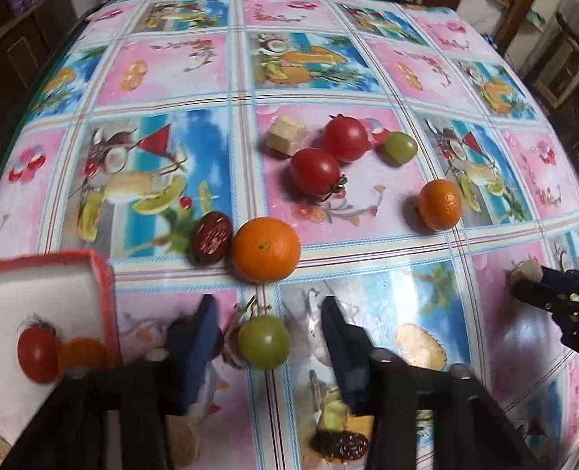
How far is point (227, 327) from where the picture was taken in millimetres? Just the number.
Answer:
139
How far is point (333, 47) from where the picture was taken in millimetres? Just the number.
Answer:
255
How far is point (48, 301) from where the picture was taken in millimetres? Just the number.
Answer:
119
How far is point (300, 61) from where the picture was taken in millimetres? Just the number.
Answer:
234
